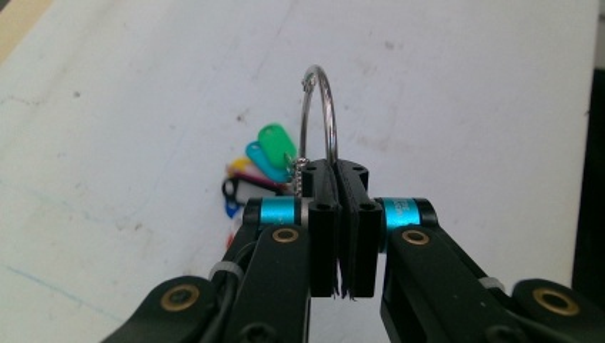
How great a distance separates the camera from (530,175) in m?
0.23

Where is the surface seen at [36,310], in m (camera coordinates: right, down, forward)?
(-0.191, 0.100, 0.220)

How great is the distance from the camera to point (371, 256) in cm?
8.2

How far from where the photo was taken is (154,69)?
0.28m

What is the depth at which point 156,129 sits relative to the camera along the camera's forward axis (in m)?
0.26

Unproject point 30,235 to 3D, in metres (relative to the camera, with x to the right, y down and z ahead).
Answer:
(-0.212, 0.049, 0.240)

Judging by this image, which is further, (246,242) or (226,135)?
(226,135)

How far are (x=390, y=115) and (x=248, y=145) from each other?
11.6 centimetres

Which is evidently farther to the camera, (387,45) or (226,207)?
(387,45)

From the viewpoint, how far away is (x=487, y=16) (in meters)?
0.27

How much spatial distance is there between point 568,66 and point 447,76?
98 millimetres

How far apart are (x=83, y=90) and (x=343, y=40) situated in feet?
0.79

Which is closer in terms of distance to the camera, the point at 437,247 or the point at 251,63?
the point at 437,247

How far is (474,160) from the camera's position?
0.23 m

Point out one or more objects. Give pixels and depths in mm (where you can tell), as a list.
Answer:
- thin silver metal key ring [318, 113]
- white table mat [463, 107]: 247 mm

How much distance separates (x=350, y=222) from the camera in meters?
0.08

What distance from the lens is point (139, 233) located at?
0.765 feet

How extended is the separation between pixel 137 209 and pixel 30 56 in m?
0.20
